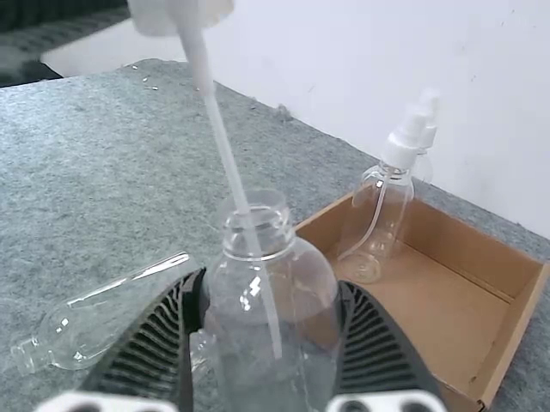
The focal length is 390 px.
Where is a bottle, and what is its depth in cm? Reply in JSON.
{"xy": [256, 381], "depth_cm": 11.9}
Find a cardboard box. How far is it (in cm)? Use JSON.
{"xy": [461, 291], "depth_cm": 33.0}
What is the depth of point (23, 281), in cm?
28.7
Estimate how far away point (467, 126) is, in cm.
42.6
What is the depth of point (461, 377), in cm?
26.5
